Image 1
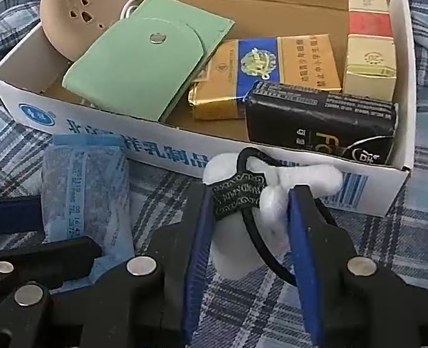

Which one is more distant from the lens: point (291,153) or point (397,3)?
Point (397,3).
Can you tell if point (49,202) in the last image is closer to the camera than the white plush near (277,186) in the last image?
Nope.
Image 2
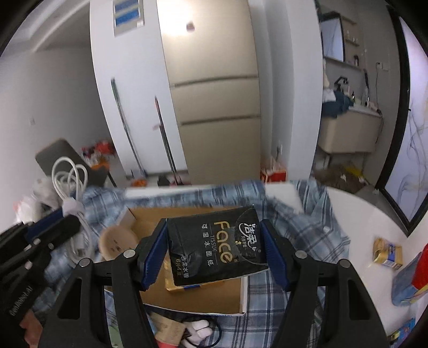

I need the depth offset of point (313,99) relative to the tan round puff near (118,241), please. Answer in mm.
Around 644 millimetres.
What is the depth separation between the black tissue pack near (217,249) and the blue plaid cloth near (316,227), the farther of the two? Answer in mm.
Around 133 millimetres.
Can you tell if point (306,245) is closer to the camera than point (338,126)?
Yep.
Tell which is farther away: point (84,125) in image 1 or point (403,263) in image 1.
Point (84,125) in image 1.
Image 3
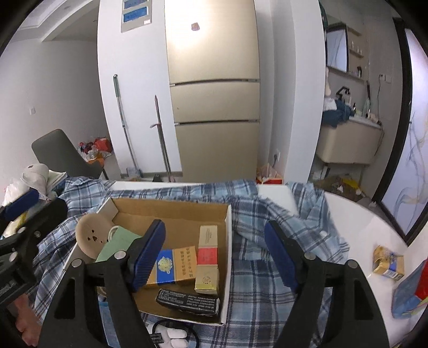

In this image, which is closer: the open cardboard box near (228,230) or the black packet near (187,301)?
The black packet.
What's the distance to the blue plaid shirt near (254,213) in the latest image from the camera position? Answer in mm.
Around 282 millimetres.
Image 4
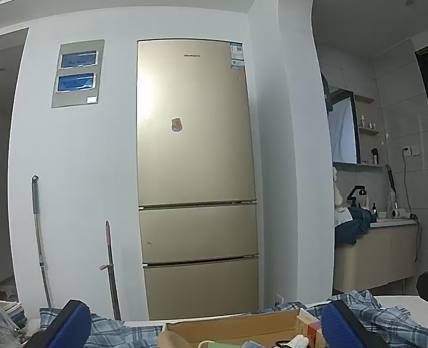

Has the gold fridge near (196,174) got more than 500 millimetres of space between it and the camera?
Yep.
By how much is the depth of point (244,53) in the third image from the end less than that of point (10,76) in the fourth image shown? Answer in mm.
1572 millimetres.
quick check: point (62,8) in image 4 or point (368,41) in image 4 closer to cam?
Point (62,8) in image 4.
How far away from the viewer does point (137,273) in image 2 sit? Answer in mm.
Around 63 millimetres.
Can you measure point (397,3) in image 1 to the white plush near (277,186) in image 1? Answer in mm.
Around 180 millimetres.
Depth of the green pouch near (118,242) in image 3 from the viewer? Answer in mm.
Around 206 millimetres.
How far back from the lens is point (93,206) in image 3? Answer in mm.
Around 321 millimetres.
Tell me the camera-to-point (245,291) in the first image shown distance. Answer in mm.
Around 157 millimetres.
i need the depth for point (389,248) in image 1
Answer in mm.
Around 156 millimetres.
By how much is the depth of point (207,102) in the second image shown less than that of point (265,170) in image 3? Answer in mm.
500 millimetres.
